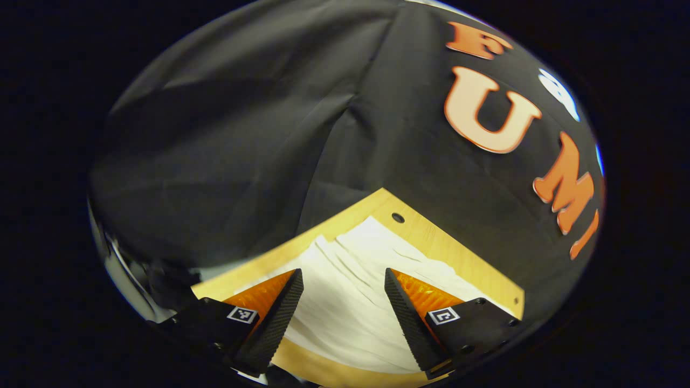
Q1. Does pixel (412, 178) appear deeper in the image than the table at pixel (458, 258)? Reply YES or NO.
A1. YES

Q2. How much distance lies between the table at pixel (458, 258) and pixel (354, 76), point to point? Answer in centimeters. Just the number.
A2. 81.2

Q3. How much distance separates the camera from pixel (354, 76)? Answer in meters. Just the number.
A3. 0.474

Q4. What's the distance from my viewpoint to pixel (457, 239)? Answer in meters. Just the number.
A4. 0.573

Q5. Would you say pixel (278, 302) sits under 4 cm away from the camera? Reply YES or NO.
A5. NO

